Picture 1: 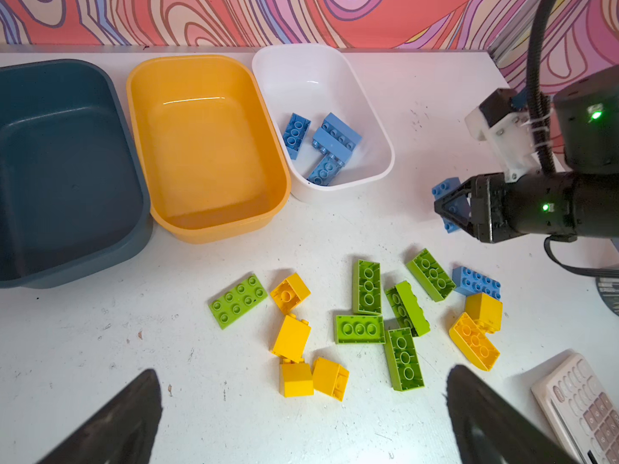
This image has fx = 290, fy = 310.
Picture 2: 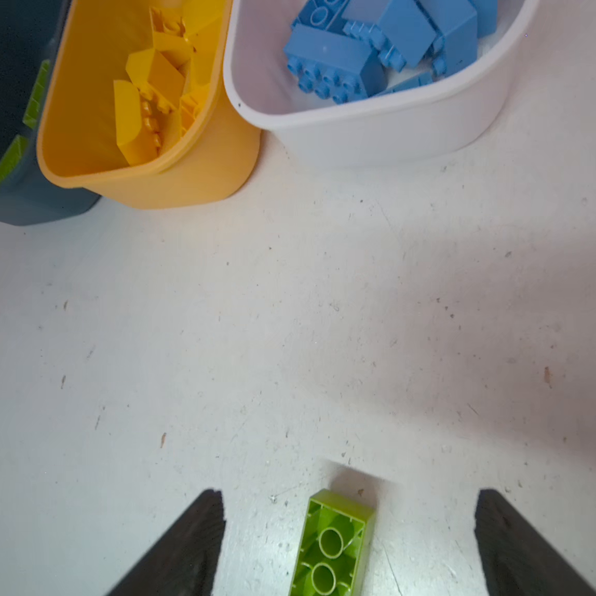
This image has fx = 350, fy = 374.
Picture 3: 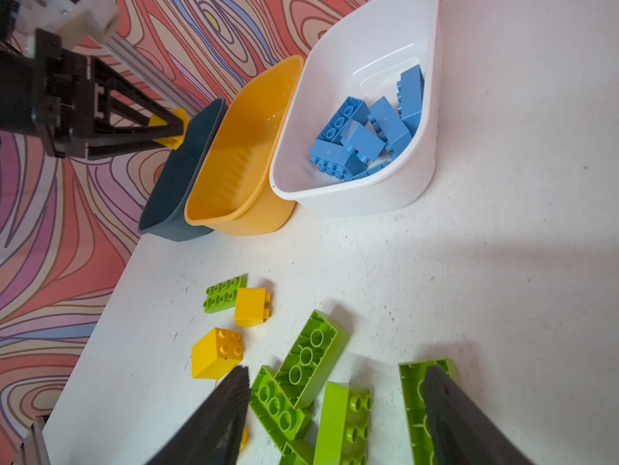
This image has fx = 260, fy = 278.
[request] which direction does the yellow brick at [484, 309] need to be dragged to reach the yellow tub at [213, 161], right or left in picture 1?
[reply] Left.
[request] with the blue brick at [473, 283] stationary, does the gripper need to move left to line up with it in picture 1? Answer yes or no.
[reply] No.
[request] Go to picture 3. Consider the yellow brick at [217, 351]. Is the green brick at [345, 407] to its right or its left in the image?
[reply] Right.
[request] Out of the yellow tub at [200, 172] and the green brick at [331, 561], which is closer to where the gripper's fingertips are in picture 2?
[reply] The green brick.
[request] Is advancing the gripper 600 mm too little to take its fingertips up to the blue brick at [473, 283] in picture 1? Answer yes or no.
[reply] No.
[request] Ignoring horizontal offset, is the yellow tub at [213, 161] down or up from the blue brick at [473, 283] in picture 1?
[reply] Up.
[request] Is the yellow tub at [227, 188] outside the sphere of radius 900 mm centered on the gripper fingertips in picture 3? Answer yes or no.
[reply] No.
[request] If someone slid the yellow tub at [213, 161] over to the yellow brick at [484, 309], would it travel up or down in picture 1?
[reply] Down.
